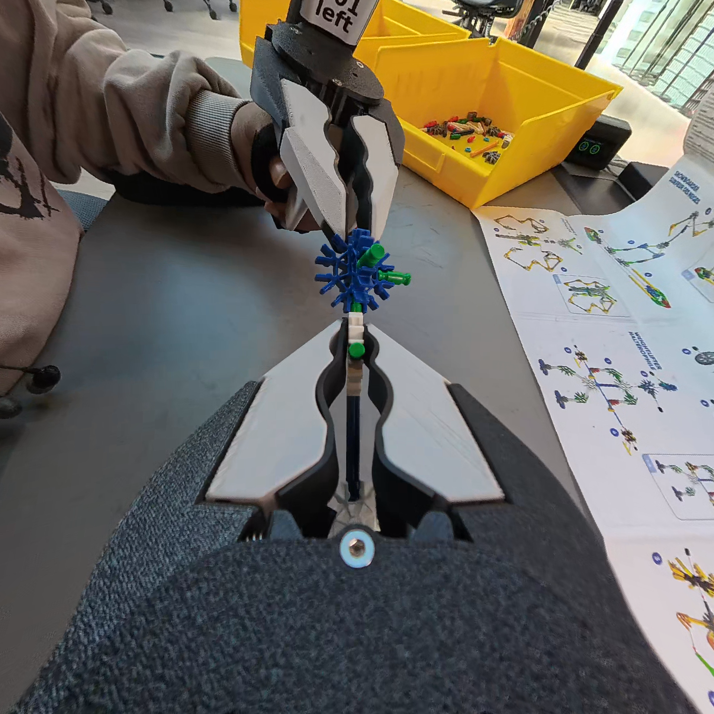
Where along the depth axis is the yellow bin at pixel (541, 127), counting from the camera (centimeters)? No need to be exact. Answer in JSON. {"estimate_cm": 33}
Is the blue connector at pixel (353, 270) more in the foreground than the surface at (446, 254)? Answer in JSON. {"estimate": true}
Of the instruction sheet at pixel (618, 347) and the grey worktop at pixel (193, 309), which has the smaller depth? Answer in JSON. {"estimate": "grey worktop"}
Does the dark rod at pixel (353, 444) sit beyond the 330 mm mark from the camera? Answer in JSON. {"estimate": false}
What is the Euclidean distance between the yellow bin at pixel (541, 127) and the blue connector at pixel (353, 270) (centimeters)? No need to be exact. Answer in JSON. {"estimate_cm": 35}
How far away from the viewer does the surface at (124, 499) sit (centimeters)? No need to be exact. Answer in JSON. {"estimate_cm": 17}
